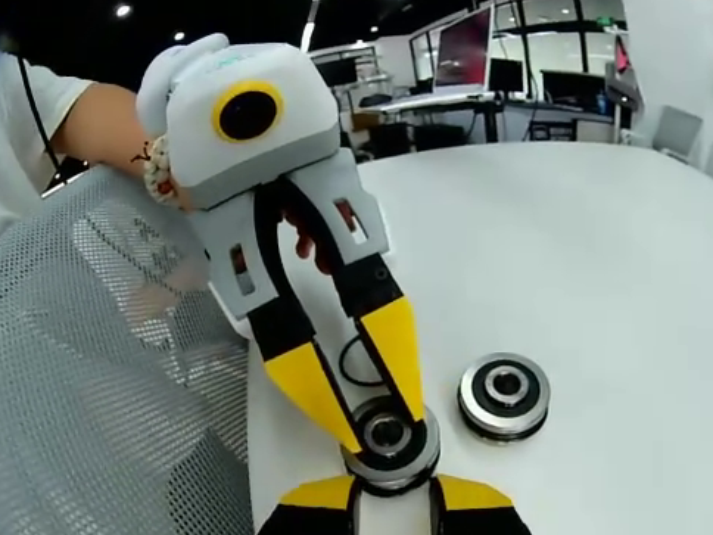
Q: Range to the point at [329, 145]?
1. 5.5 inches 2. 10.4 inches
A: 1
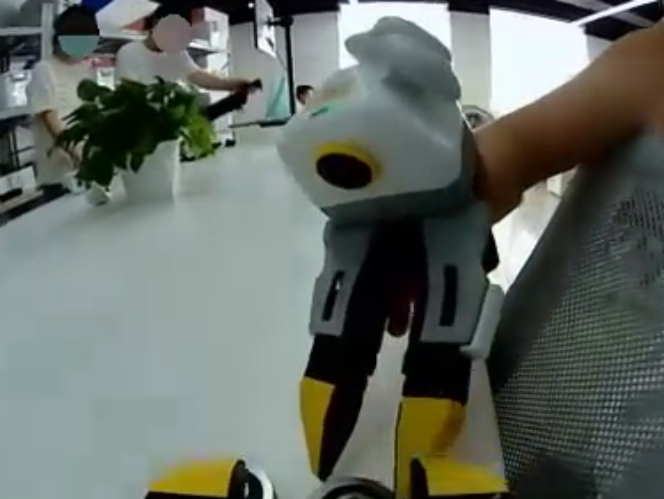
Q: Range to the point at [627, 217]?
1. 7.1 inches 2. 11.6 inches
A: 1
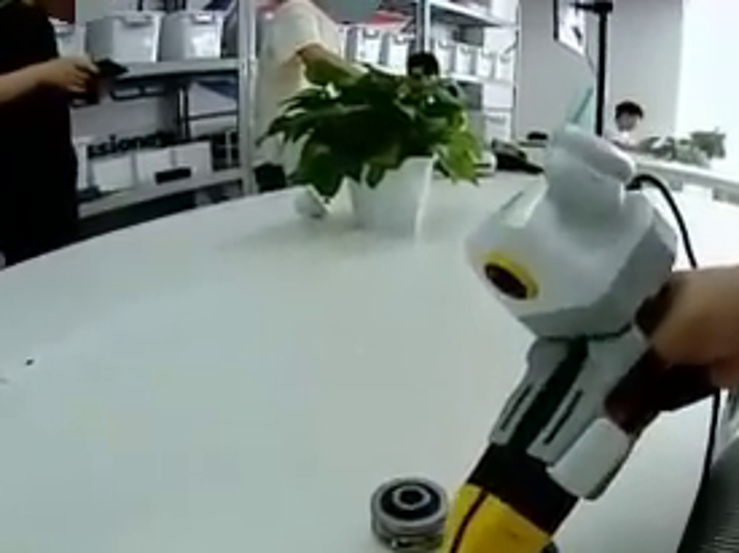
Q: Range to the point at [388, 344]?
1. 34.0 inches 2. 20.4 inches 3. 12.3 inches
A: 2
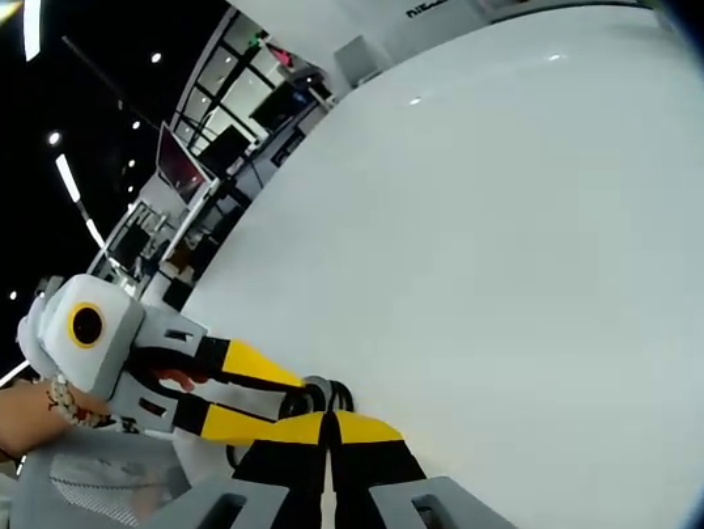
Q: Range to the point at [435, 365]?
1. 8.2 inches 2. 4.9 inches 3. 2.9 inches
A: 2
